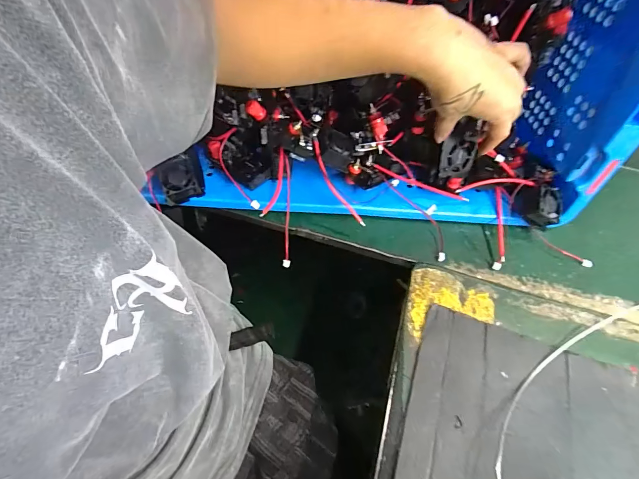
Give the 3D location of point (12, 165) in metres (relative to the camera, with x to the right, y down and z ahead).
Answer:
(-0.104, -0.025, 0.118)

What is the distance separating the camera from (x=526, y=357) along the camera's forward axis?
362 mm

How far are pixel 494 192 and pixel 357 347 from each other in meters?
0.531

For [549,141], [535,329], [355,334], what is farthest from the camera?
[355,334]

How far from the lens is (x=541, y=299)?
0.405 m

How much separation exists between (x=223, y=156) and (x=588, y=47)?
0.449 metres

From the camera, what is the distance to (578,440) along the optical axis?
12.65 inches

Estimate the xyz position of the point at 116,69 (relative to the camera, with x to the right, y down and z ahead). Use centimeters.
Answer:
(-9.8, -8.2, 16.7)

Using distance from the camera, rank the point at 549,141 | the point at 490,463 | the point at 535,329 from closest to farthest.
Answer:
the point at 490,463 → the point at 535,329 → the point at 549,141

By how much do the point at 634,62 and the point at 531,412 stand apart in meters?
0.361

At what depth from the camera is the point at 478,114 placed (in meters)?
0.330

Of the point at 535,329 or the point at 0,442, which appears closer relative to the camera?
the point at 0,442

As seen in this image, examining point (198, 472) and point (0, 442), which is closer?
point (0, 442)

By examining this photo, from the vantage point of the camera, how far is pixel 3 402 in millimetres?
148

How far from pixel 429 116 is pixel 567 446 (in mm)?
362

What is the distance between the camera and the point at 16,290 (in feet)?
0.439

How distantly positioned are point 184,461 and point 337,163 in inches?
14.16

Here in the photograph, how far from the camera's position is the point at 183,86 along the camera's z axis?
0.240 metres

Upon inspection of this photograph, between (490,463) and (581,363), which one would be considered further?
(581,363)

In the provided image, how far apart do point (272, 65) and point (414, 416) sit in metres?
0.346

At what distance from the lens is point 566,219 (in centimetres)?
45.0

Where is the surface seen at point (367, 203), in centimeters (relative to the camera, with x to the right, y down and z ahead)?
(6.2, -4.7, 45.0)

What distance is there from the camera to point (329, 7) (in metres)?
0.278
